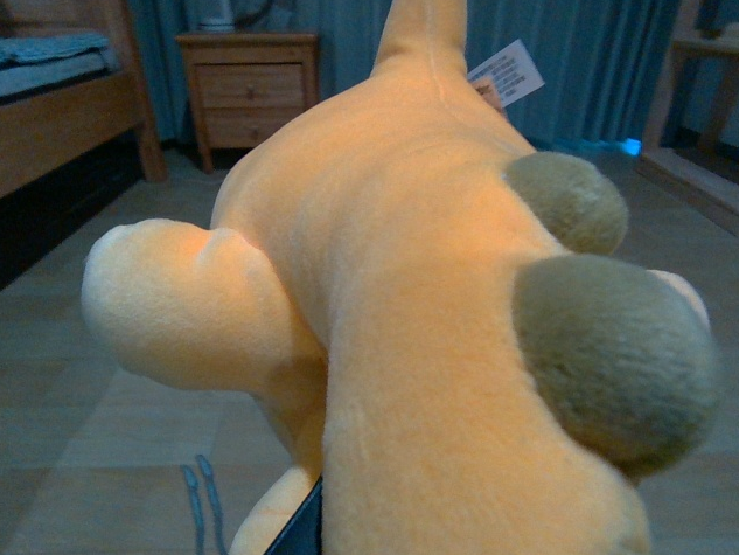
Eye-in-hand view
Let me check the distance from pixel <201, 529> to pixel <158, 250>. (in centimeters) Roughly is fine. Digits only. 65
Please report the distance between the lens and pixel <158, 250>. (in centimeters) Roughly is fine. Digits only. 12
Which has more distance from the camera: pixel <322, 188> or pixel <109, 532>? pixel <109, 532>
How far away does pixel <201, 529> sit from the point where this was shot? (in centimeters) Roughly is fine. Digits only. 63
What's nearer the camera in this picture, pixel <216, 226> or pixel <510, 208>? pixel <510, 208>
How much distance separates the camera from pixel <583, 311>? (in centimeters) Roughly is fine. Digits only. 6
